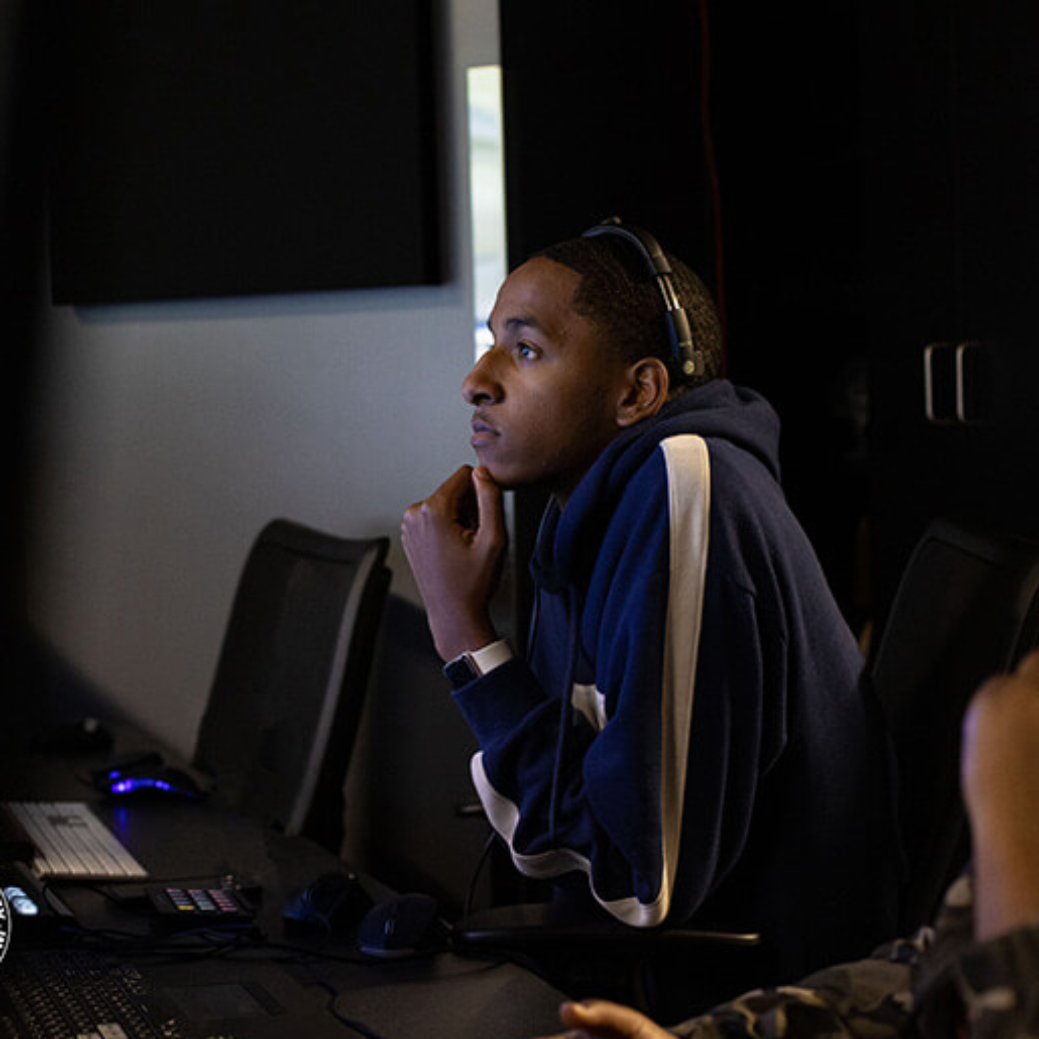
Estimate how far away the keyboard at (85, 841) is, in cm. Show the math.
Edges: (5, 808), (148, 875)
Real size ≈ 15.8 cm
Apparent size = √((148 − 5)² + (875 − 808)²) = 158 px
Focal length ≈ 1630 px
Depth = focal length × real size / apparent size = 1630 × 15.8 / 158 = 163.0 cm
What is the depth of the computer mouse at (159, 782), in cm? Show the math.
Edges: (102, 784), (203, 788)
Real size ≈ 11.7 cm
Apparent size = √((203 − 102)² + (788 − 784)²) = 101 px
Depth = focal length × real size / apparent size = 1630 × 11.7 / 101 = 188.8 cm
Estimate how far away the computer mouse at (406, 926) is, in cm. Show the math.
Edges: (358, 928), (446, 928)
Real size ≈ 7.0 cm
Apparent size = 446 − 358 = 88 px
Depth = focal length × real size / apparent size = 1630 × 7.0 / 88 = 129.7 cm
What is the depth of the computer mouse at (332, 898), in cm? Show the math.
Edges: (287, 903), (372, 903)
Real size ≈ 7.0 cm
Apparent size = 372 − 287 = 85 px
Depth = focal length × real size / apparent size = 1630 × 7.0 / 85 = 134.2 cm
